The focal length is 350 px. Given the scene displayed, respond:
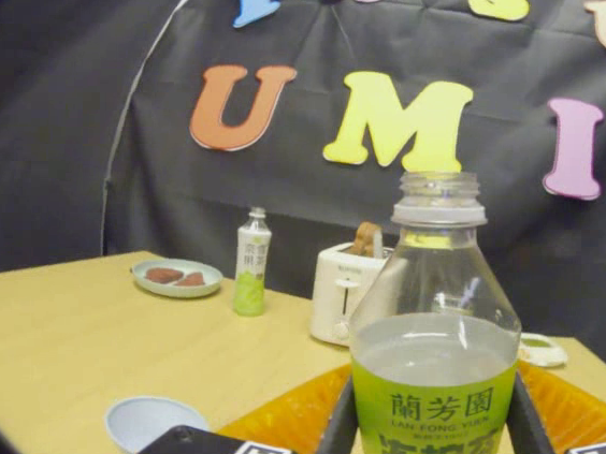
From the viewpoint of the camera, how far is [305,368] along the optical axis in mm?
444

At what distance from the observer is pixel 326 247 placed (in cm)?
83.6

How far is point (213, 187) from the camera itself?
3.116ft

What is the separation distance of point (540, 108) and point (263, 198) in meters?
0.762

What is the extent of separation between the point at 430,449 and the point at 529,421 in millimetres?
36

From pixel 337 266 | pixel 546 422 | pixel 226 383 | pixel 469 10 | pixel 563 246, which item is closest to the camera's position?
pixel 546 422

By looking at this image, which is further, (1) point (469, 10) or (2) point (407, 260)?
(1) point (469, 10)

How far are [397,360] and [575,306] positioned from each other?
818mm

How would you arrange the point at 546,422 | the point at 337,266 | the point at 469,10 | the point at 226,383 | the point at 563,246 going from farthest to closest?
the point at 469,10 → the point at 563,246 → the point at 337,266 → the point at 226,383 → the point at 546,422

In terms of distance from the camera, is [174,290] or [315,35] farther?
[315,35]

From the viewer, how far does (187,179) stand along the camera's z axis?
979 mm

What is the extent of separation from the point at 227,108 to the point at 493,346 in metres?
1.016

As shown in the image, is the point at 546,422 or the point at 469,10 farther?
the point at 469,10

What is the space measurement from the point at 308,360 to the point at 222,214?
57.3 cm

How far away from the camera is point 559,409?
0.238ft

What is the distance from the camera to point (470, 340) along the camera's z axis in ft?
0.297

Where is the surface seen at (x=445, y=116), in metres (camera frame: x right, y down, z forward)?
(0.333, -0.319, 0.763)

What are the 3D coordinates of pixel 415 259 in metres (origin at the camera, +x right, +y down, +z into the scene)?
(0.036, 0.012, 0.108)

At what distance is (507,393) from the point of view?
9.1 centimetres

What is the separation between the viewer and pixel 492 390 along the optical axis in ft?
0.284

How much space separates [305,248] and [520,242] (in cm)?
51.8

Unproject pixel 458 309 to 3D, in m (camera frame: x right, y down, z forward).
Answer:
(0.046, 0.030, 0.095)

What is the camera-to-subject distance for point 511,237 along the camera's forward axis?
0.687 m
